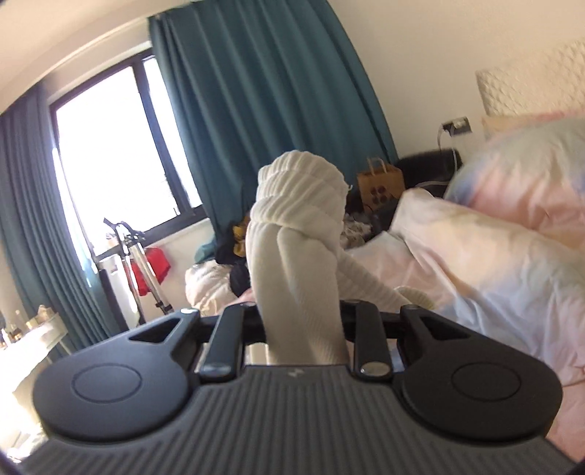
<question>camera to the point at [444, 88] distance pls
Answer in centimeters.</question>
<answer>Estimated at 121.6 centimeters.</answer>
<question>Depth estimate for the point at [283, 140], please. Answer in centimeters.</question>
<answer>The point at [283, 140] sits about 172.2 centimeters away.</answer>
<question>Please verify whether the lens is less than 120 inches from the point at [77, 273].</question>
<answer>yes</answer>
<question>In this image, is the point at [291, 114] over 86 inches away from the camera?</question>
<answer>no</answer>
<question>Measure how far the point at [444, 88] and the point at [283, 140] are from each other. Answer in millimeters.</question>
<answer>I get 1063 millimeters.</answer>
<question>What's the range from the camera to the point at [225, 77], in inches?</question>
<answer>Looks like 61.8 inches.</answer>
